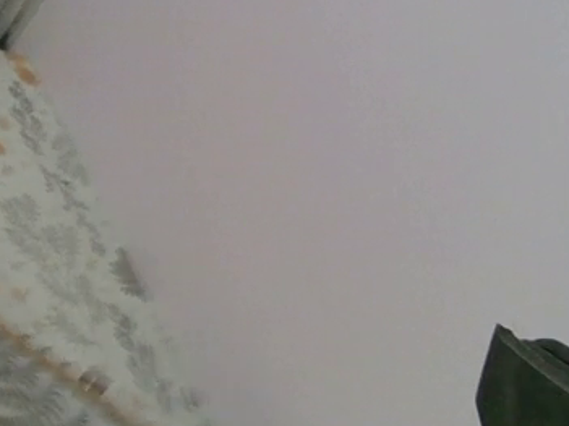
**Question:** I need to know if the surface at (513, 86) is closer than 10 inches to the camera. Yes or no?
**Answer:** No

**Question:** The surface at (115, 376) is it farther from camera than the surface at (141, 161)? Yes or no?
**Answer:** No

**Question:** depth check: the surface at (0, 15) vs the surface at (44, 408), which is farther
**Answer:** The surface at (0, 15)

